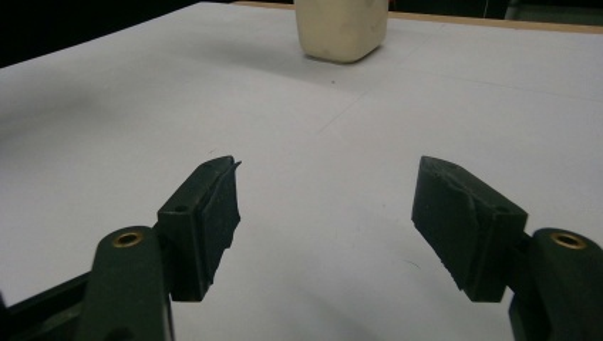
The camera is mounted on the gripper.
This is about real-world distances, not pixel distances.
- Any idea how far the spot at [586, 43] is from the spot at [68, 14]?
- 31.0 inches.
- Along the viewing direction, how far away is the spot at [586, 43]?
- 11.9 inches.
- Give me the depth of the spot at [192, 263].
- 2.8 inches.
